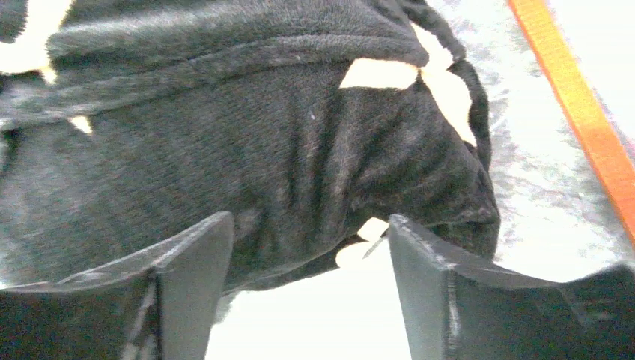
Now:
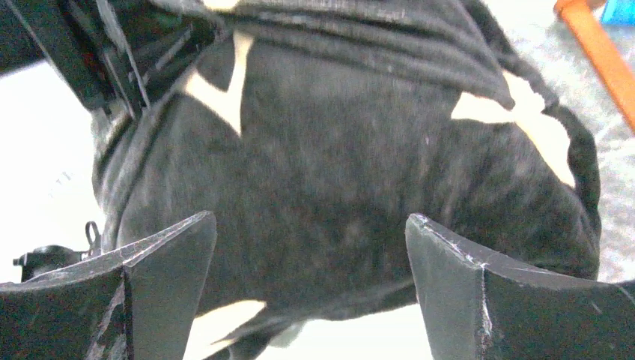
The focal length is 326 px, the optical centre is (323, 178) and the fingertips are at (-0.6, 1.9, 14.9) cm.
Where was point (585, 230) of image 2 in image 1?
[483, 188]
